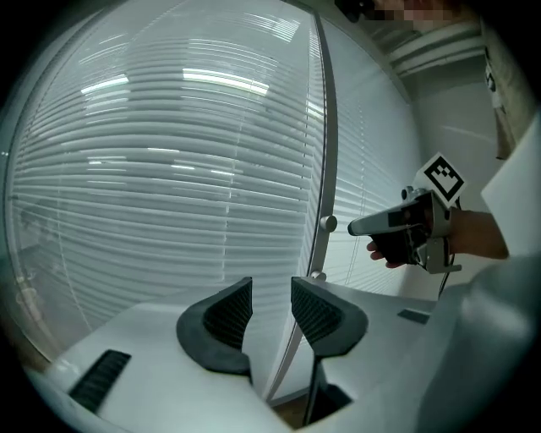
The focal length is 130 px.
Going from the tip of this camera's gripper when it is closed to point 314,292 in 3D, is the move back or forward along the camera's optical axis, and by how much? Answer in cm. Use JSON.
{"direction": "back", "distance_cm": 3.8}

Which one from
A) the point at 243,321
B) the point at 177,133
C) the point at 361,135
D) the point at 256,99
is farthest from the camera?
the point at 361,135

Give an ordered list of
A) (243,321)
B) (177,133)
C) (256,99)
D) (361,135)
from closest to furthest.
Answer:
(243,321) < (177,133) < (256,99) < (361,135)

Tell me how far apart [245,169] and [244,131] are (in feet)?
0.264

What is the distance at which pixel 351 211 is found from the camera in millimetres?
353

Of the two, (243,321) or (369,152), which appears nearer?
(243,321)

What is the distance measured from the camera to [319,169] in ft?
0.935

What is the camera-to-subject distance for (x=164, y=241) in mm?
184

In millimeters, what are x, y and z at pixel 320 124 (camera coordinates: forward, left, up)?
(283, -130, 246)

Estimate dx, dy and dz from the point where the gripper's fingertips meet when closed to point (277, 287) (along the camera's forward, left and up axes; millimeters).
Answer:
(164, -6, -110)

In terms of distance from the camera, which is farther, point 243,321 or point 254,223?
point 254,223

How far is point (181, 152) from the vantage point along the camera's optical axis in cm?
18.3

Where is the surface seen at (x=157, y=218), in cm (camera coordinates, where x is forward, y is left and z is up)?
(17.7, 19.8, -0.3)

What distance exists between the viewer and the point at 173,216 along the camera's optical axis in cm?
18.8

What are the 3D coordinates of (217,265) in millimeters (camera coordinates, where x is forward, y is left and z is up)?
(223, 103, -93)

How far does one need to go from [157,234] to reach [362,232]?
0.333 metres

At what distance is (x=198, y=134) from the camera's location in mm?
191

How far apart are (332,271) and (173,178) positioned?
44.8 centimetres

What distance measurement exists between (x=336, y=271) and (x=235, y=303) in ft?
1.209

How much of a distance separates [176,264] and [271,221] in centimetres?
20.1

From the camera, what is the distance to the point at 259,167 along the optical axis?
0.786 ft

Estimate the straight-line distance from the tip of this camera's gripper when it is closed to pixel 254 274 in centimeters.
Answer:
16.3

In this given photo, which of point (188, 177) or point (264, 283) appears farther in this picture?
point (264, 283)

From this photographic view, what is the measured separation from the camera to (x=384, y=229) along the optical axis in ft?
0.462

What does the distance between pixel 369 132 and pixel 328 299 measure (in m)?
0.637

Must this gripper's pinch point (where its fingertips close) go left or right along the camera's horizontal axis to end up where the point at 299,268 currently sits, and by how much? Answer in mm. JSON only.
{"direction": "right", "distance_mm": 58}

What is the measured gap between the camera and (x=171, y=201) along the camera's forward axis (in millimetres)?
185
